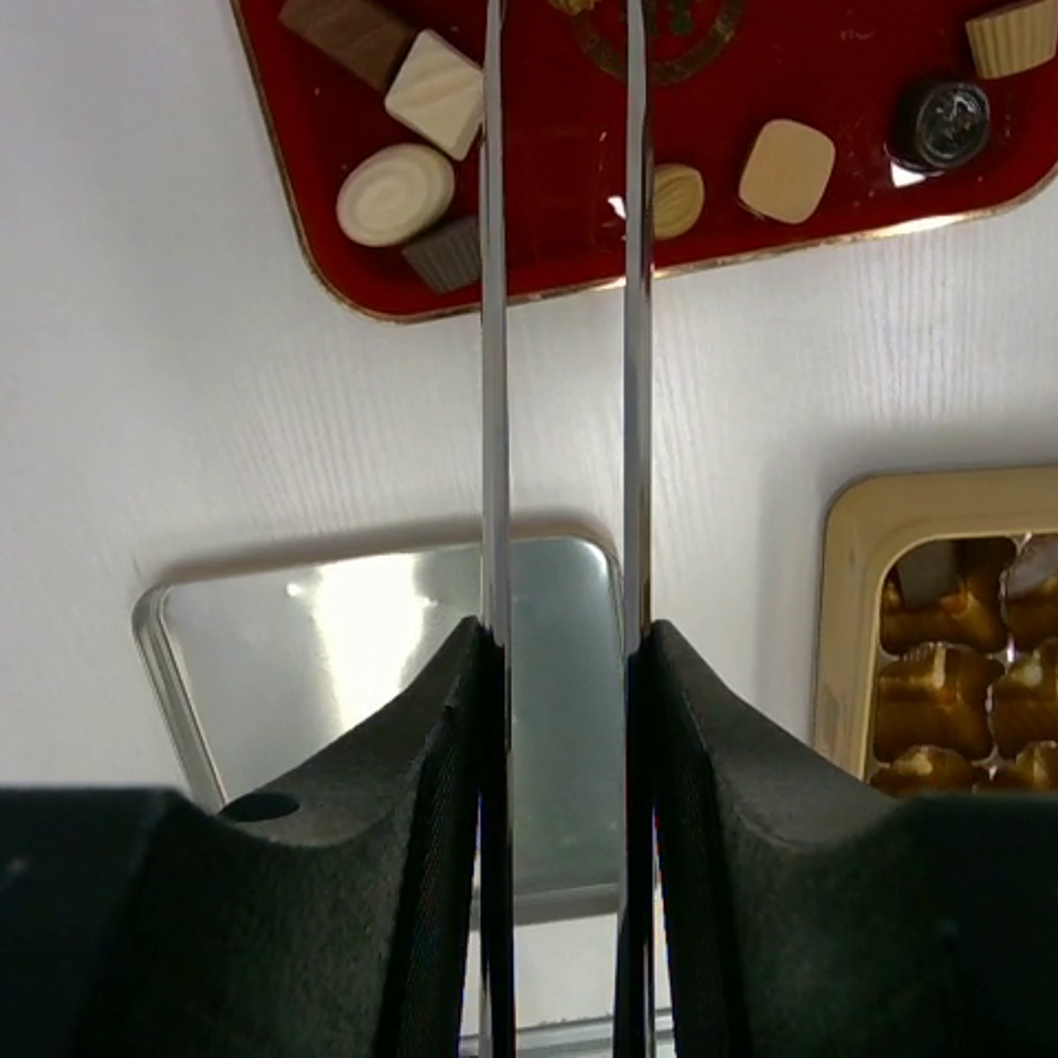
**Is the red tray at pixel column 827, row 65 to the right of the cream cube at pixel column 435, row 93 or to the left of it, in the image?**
right

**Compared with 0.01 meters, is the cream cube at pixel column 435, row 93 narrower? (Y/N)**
N

